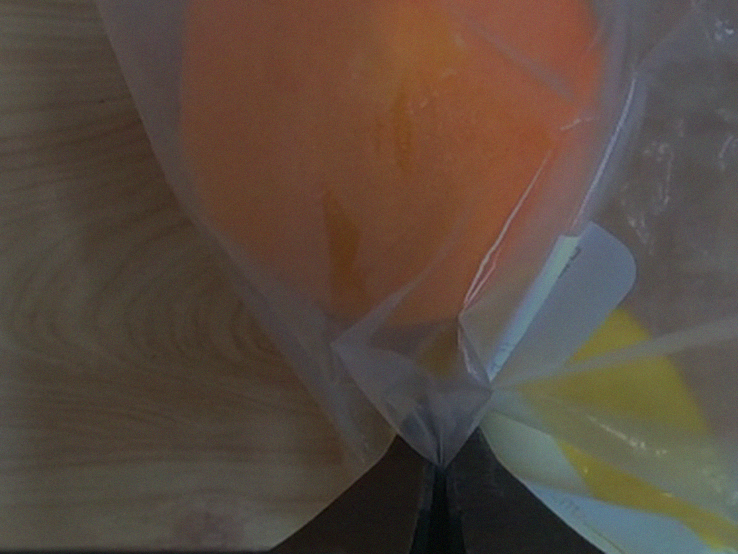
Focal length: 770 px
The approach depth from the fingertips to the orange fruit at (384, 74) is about 3.5 cm.
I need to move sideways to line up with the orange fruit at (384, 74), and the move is 1.0 cm to the left.
